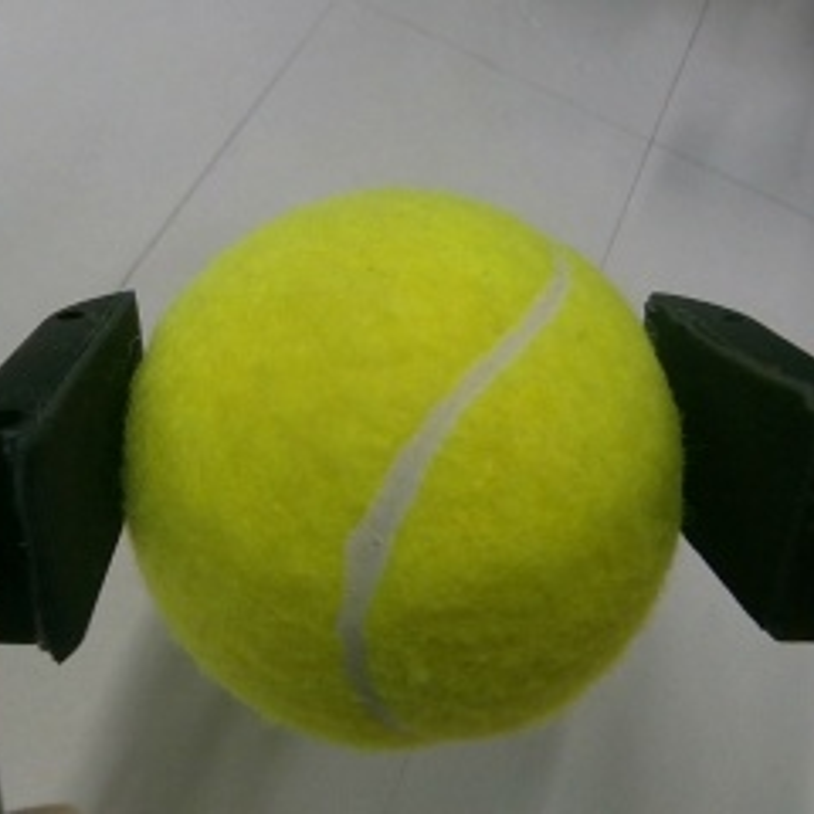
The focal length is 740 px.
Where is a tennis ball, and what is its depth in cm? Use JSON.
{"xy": [405, 483], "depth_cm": 7.4}
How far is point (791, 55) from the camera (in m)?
0.217
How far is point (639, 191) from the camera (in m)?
0.187
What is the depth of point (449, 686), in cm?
7.9
